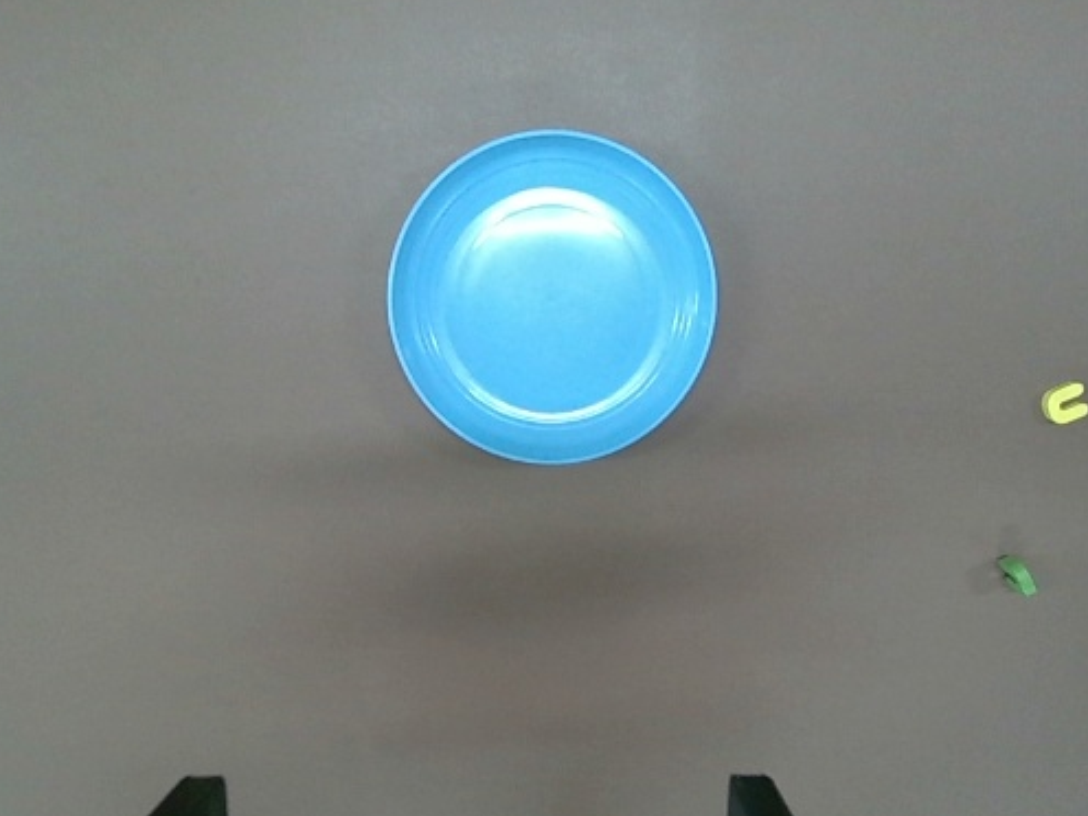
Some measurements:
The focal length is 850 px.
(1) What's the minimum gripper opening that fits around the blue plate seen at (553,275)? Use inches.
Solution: 7.7
